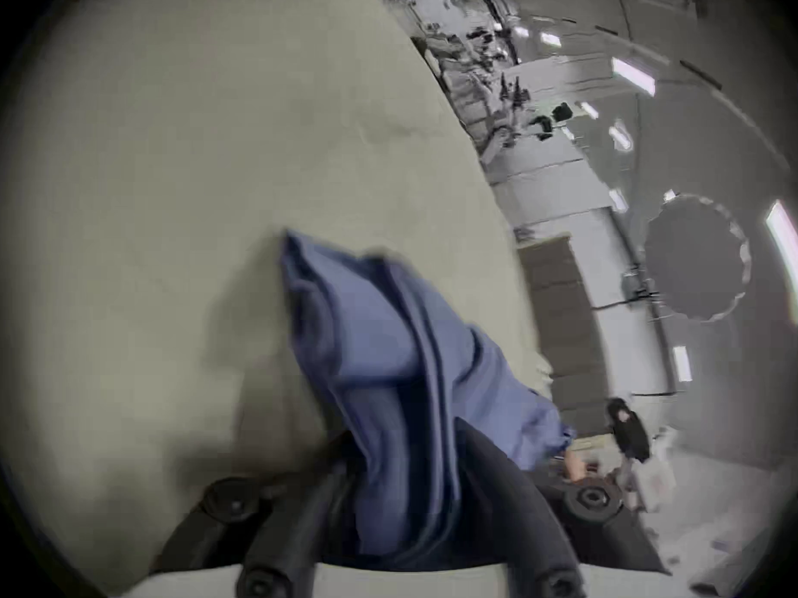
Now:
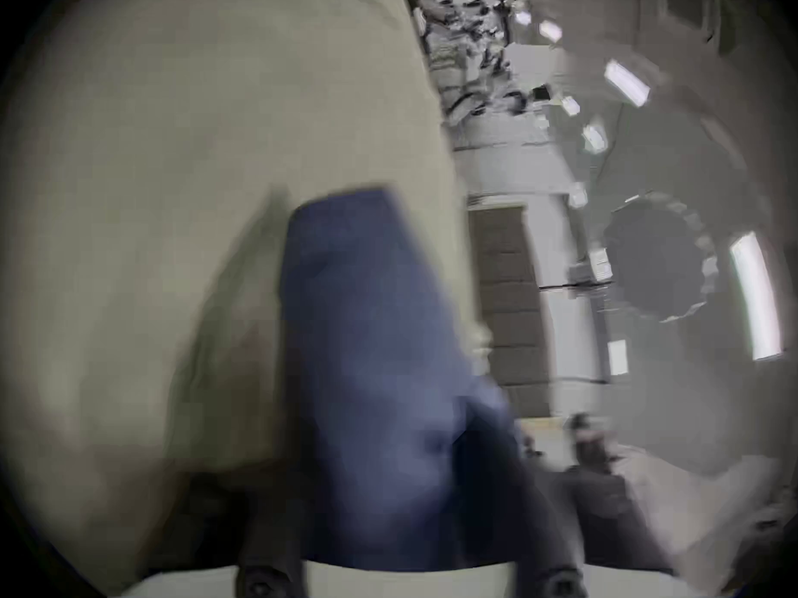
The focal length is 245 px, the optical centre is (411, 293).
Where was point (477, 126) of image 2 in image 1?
[510, 158]
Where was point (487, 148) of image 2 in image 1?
[524, 177]
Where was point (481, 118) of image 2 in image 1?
[513, 150]
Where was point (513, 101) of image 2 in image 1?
[539, 127]
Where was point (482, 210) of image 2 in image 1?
[531, 247]
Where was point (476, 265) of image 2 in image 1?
[532, 301]
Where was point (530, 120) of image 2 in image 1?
[557, 138]
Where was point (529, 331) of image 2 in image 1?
[585, 355]
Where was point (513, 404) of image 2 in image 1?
[570, 425]
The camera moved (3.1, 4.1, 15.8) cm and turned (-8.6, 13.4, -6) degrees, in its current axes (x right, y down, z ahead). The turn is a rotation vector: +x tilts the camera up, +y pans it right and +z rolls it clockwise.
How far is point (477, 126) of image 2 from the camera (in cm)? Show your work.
Same point in image 1: (510, 158)
Lens distortion: too large to triangulate
Depth by eye ≈ 313.0 cm
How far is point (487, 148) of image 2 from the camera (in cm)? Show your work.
Same point in image 1: (524, 177)
Lens distortion: too large to triangulate
Depth by eye ≈ 293.2 cm
